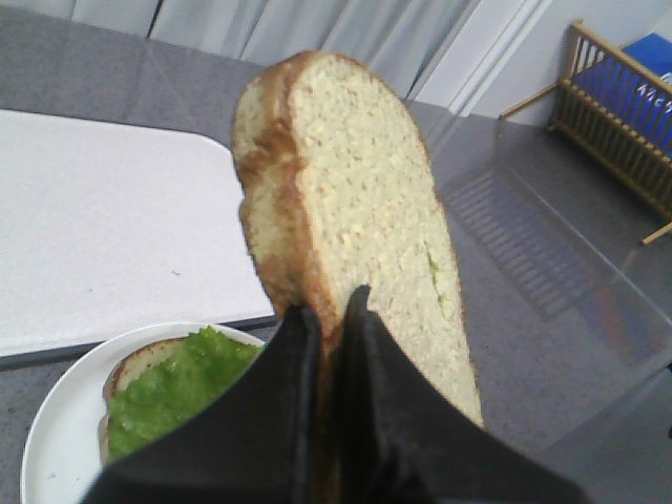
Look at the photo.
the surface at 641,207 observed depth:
51.8 in
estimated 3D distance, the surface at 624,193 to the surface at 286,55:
39.3 in
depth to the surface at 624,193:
52.8 in
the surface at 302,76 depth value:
5.2 in
